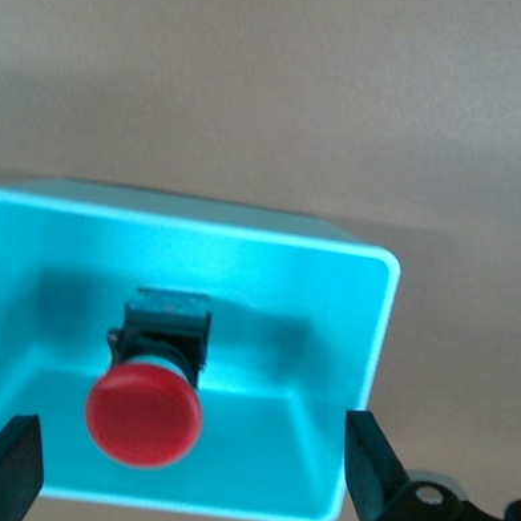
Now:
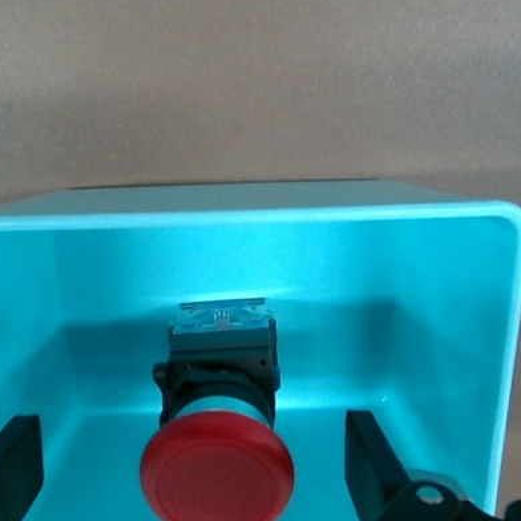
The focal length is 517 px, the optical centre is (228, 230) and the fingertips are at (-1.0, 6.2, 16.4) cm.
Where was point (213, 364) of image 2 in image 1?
[156, 335]
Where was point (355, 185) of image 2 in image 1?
[294, 218]
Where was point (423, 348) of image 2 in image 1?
[321, 356]
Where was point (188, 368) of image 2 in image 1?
[136, 334]
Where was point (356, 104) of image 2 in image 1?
[306, 154]
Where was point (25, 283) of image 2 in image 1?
[18, 248]
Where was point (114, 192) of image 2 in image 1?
[104, 187]
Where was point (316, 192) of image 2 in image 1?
[258, 217]
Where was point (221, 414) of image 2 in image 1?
[156, 368]
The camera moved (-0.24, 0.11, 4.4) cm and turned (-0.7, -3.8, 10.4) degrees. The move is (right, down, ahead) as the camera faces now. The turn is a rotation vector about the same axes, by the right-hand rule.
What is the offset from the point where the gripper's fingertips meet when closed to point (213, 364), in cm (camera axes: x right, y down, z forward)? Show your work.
Match in image 1: (156, 335)
Lens distortion: small
Without the rotation = (156, 335) rotated by (0.7, 3.8, -10.4) degrees = (210, 336)
Shift in y = 336 - 364 = -28 px
Pixels from centre = 336 - 230 = 106 px
Depth = (focal length × move down - pixels from centre × move ahead) / shift = (517 × 0.11 - 106 × 4.4) / (-28) = (56.87 - 466.4) / (-28) = -409.53 / (-28) = 14.6 cm
Right of the camera = (x - centre x) × depth / focal length = (213 - 228) × 14.6 / 517 = -0.4 cm
Down from the camera = (y - centre y) × depth / focal length = (364 - 230) × 14.6 / 517 = 3.8 cm
Offset = (right, down, depth) - fingertips = (-0.4, 3.8, 14.6) - (-1.0, 6.2, 16.4) = (0.6, -2.4, -1.8) cm
Between the fingers? no
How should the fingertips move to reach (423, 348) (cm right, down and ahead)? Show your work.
Match in image 1: (321, 356)
Lens distortion: small
Without the rotation = (321, 356) rotated by (0.7, 3.8, -10.4) degrees = (377, 329)
Shift in x = 377 - 423 = -46 px
Pixels from centre = 377 - 228 = 149 px
Depth = (focal length × move right - pixels from centre × move ahead) / shift = (517 × (-0.24) - 149 × 4.4) / (-46) = (-124.08 - 655.6) / (-46) = -779.68 / (-46) = 16.9 cm
Right of the camera = (x - centre x) × depth / focal length = (423 - 228) × 16.9 / 517 = 6.4 cm
Down from the camera = (y - centre y) × depth / focal length = (348 - 230) × 16.9 / 517 = 3.9 cm
Offset = (right, down, depth) - fingertips = (6.4, 3.9, 16.9) - (-1.0, 6.2, 16.4) = (7.4, -2.3, 0.5) cm
Between the fingers? no
